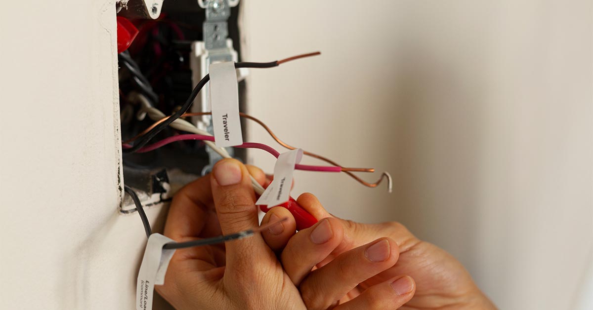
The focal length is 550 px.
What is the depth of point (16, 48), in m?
0.233
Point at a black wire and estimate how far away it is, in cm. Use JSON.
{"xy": [189, 103], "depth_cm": 28.4}
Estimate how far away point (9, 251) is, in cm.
23.8
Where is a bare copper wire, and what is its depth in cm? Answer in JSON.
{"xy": [290, 147], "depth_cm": 33.1}
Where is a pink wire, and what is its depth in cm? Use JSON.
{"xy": [242, 146], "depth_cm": 30.6}
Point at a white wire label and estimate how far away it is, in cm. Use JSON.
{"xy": [225, 105], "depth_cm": 28.0}
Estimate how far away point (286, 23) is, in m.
0.476
